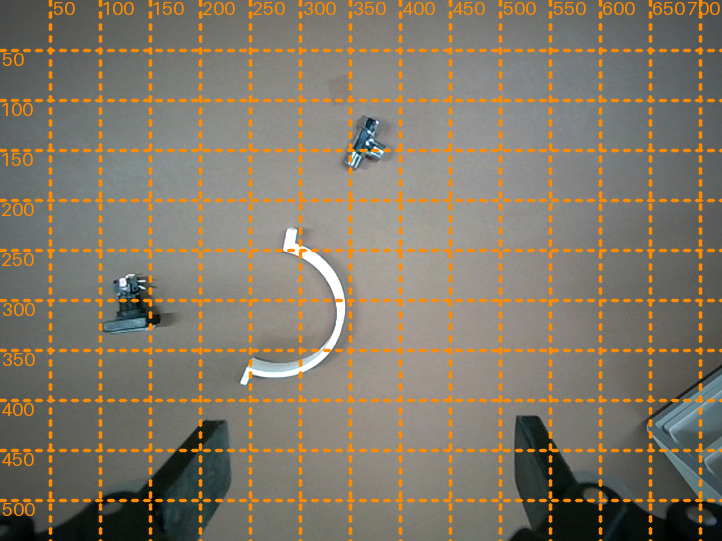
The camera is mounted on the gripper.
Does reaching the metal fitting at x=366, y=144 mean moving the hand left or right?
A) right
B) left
B)
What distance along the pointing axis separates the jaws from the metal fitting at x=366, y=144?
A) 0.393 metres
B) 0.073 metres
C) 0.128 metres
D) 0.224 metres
A)
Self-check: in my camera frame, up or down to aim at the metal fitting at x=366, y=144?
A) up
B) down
A)
